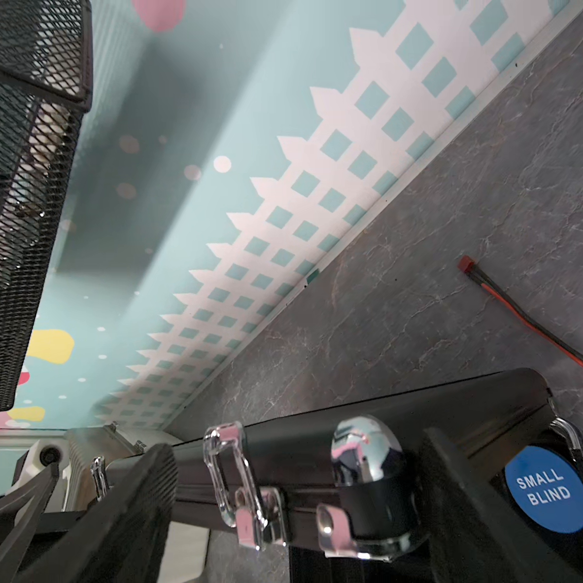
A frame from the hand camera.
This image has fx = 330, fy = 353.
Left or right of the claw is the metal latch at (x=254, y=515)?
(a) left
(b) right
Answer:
(a)
